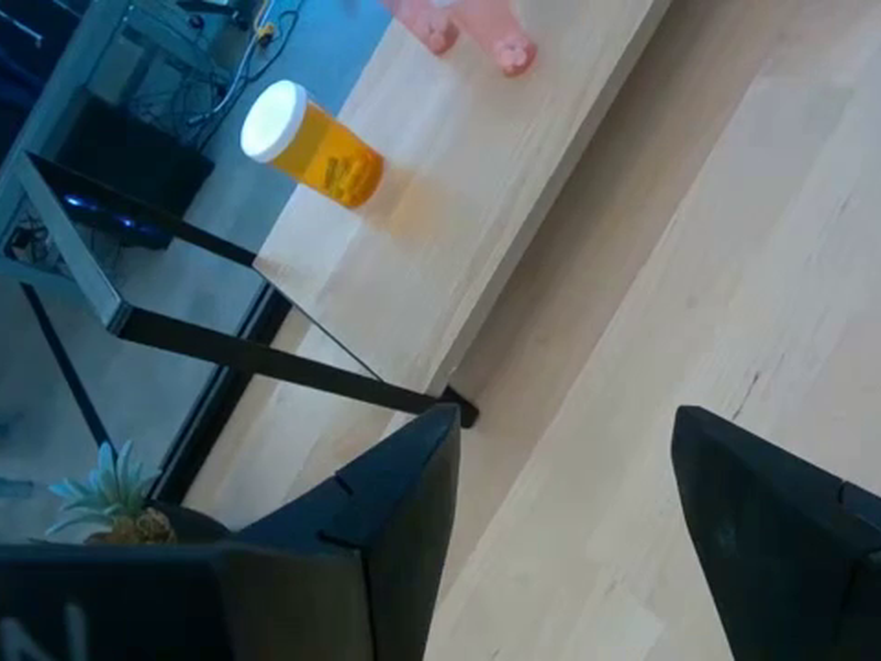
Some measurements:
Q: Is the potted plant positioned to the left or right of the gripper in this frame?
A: left
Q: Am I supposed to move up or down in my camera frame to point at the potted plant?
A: Down from the camera's view.
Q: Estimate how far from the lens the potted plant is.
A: I'd say 0.344 m.
